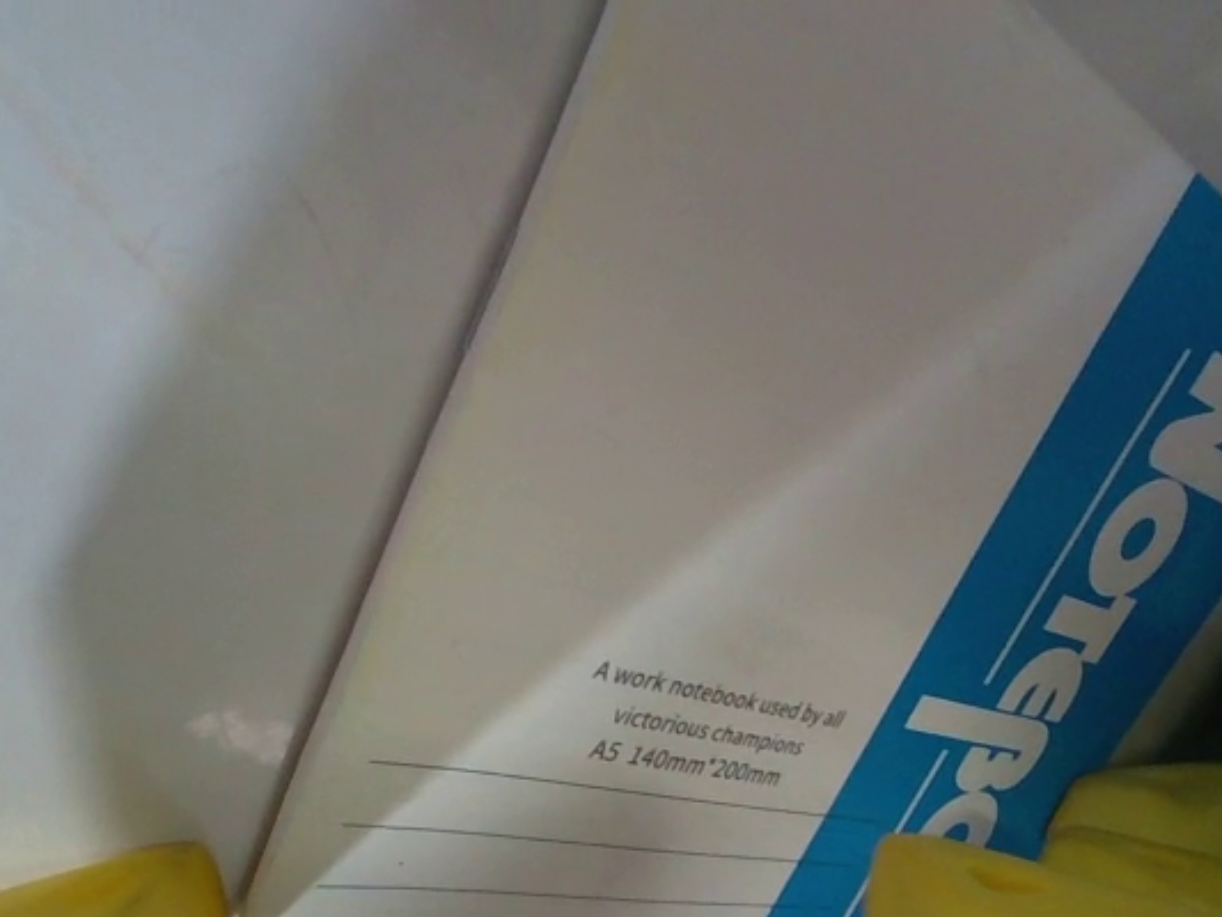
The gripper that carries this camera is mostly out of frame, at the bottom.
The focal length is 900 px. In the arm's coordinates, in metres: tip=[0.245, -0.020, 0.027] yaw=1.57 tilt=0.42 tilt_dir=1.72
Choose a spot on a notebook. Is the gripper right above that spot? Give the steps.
Notebook: at (826, 521)
Going straight down, the gripper lands at: (499, 810)
Error right in the picture ≈ 0.042 m
Error up in the picture ≈ 0.029 m
Picture right, in the arm's axes = (cos(yaw), sin(yaw)) = (cos(1.57), sin(1.57)) = (0.001, 1.000)
Picture up, in the arm's axes = (-sin(yaw), cos(yaw)) = (-1.000, 0.001)
Move = error right × picture right + error up × picture up = 0.042 × (0.001, 1.000) + 0.029 × (-1.000, 0.001) = (-0.029, 0.042) m
New position = tip + move = (0.245, -0.020) + (-0.029, 0.042) = (0.216, 0.022) m
Distance to move = √((-0.029)² + 0.042²) = 0.051 m
Lined up (within 0.02 m)? 0.051 ≥ 0.02, so no
